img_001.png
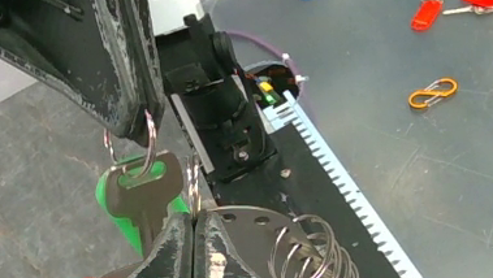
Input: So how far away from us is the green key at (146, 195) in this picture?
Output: Roughly 155 millimeters from the viewpoint.
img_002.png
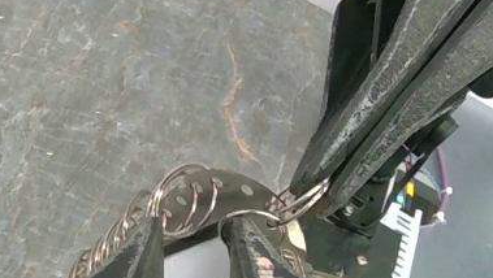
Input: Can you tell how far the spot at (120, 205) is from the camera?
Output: I'd say 495 millimeters.
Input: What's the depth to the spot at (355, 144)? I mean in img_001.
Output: Roughly 591 millimeters from the viewpoint.
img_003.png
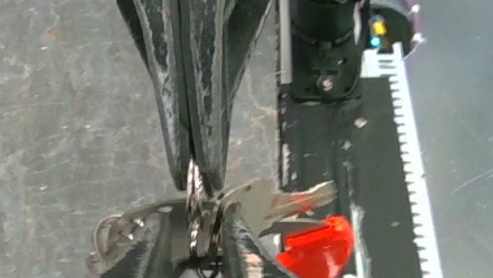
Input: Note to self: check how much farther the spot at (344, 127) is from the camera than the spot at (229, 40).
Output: About 396 millimeters.
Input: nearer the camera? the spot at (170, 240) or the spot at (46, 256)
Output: That would be the spot at (170, 240).
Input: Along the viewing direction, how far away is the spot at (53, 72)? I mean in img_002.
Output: Roughly 563 millimeters from the viewpoint.
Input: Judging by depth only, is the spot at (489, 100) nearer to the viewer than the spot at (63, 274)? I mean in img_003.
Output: No
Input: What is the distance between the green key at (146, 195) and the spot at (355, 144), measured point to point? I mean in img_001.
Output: The distance is about 458 millimeters.
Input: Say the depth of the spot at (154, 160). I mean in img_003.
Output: Close to 541 millimeters.
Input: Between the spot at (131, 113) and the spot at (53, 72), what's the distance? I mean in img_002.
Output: 91 millimeters or so.
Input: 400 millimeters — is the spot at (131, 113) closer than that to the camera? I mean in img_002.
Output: No
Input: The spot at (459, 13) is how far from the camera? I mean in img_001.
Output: 665 millimeters or so.
